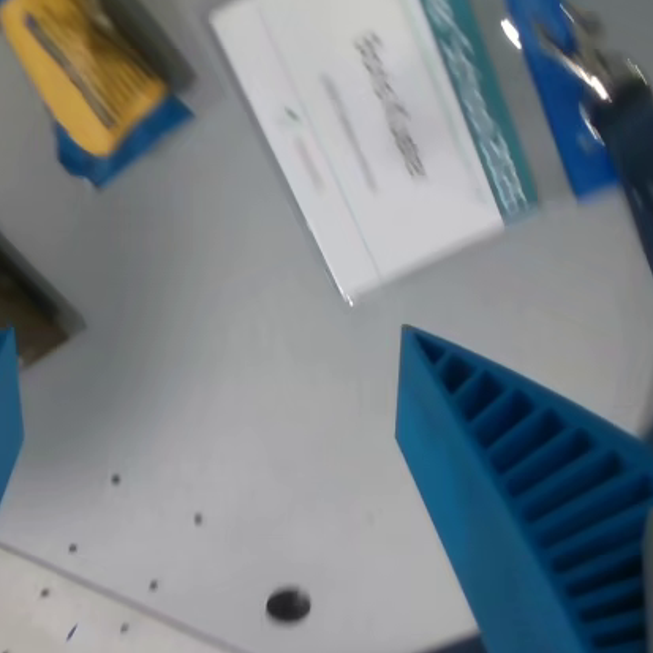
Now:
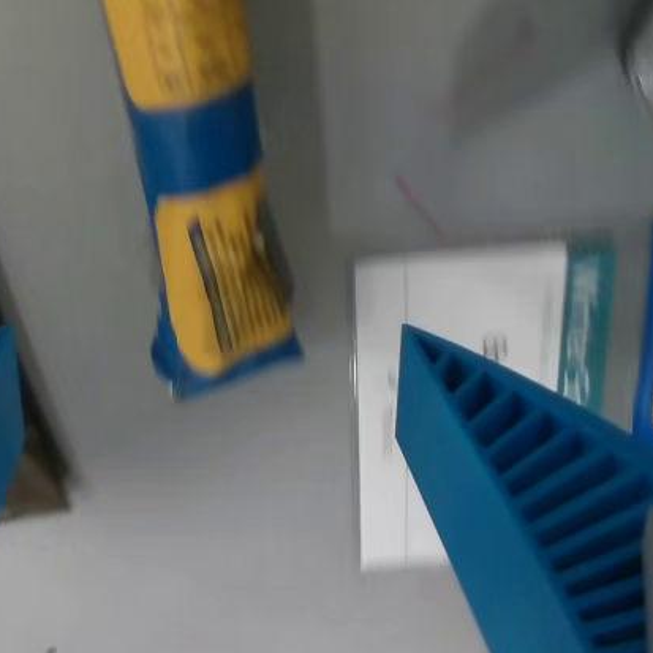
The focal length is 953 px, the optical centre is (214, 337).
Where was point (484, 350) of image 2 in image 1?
[360, 50]
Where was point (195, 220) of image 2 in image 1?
[26, 14]
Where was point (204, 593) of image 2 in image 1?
[219, 376]
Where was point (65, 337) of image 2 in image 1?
[0, 186]
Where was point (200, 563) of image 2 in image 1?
[203, 350]
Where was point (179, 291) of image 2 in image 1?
[48, 88]
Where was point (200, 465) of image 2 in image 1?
[163, 260]
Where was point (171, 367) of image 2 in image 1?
[78, 164]
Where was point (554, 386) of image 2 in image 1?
[437, 57]
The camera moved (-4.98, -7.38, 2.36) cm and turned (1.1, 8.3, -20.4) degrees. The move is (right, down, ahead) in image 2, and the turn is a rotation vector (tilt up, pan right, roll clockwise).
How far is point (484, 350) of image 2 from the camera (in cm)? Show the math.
Match in image 1: (360, 50)
Lens distortion: small
Without the rotation = (360, 50) rotated by (-1.1, -8.3, 20.4) degrees = (308, 118)
Disparity in y = 118 - 350 = -232 px
Pixels from centre = 118 - 337 = -219 px
Depth = (focal length * move down - pixels from centre * move ahead) / disparity = (953 * (-7.38) - (-219) * 2.36) / (-232) = (-7033.14 - (-516.84)) / (-232) = -6516.3 / (-232) = 28.1 cm
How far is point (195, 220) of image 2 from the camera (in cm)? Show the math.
Match in image 1: (26, 14)
Lens distortion: small
Without the rotation = (26, 14) rotated by (-1.1, -8.3, 20.4) degrees = (9, -46)
Disparity in y = -46 - 220 = -266 px
Pixels from centre = -46 - 337 = -383 px
Depth = (focal length * move down - pixels from centre * move ahead) / disparity = (953 * (-7.38) - (-383) * 2.36) / (-266) = (-7033.14 - (-903.88)) / (-266) = -6129.26 / (-266) = 23.0 cm
